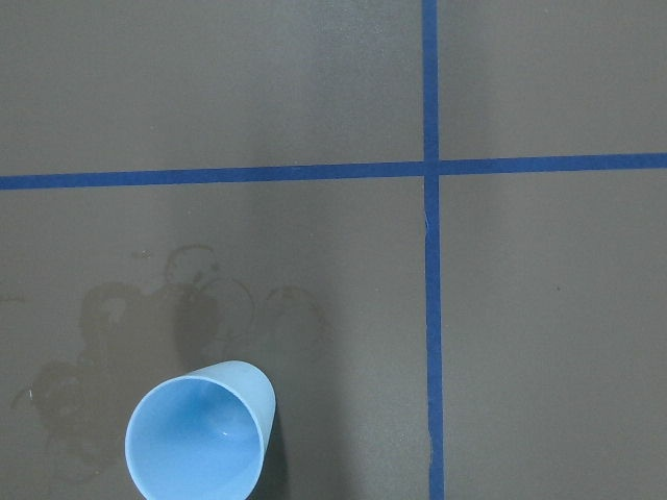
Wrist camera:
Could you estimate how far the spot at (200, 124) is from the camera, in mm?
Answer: 338 mm
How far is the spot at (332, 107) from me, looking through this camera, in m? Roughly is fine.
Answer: 0.33 m
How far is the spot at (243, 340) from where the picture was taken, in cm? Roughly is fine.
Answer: 34 cm
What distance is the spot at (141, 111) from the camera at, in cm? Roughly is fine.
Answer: 34 cm
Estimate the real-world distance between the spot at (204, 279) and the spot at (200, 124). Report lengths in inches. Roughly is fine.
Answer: 4 in
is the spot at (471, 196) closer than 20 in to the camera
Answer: yes
